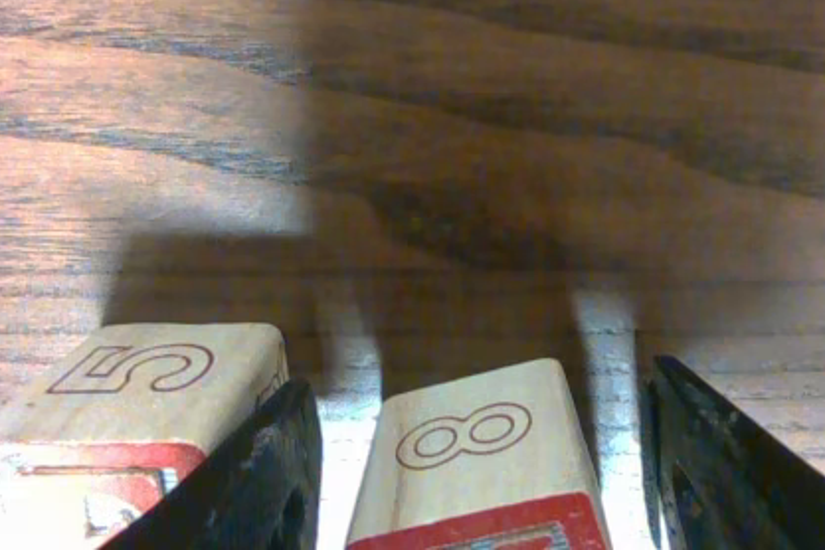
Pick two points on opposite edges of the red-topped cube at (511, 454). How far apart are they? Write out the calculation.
Actual size ≈ 2.8 cm
Edge pixels: (370, 454), (588, 454)
Apparent size = 588 − 370 = 218 px
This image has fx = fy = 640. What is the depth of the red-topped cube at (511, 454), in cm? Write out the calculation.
Depth = focal length × actual size ÷ apparent size = 640 × 2.8 ÷ 218 = 8.2 cm
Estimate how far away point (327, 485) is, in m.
0.11
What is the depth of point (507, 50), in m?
0.09
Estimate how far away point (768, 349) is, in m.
0.10
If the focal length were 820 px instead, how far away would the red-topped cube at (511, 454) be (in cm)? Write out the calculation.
Depth = focal length × actual size ÷ apparent size = 820 × 2.8 ÷ 218 = 10.5 cm
